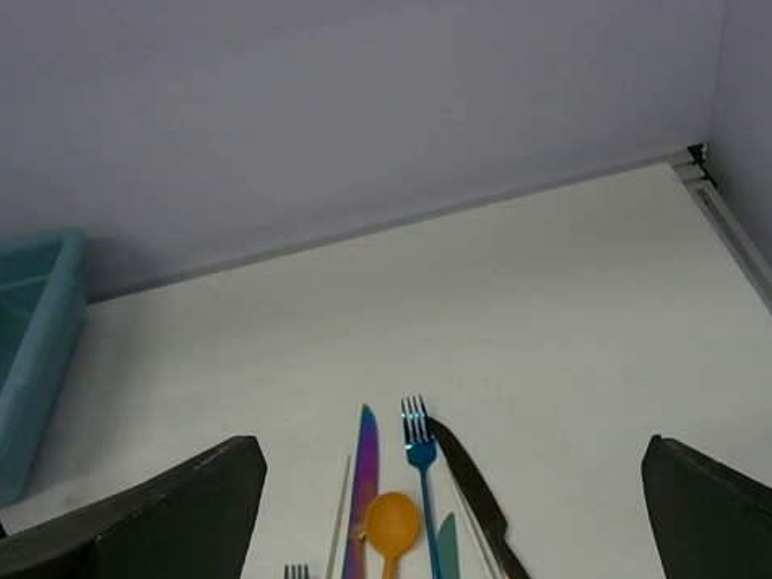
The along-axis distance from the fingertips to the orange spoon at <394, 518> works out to 5.4 inches.
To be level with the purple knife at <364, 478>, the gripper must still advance 6.9 inches.
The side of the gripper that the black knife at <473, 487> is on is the right.
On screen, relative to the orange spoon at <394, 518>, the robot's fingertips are higher.
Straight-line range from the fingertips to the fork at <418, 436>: 14.3 inches.
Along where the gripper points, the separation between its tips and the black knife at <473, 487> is 6.3 inches.
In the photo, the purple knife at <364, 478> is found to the left of the gripper.
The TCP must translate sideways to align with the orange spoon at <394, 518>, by 1.6 inches to the left.
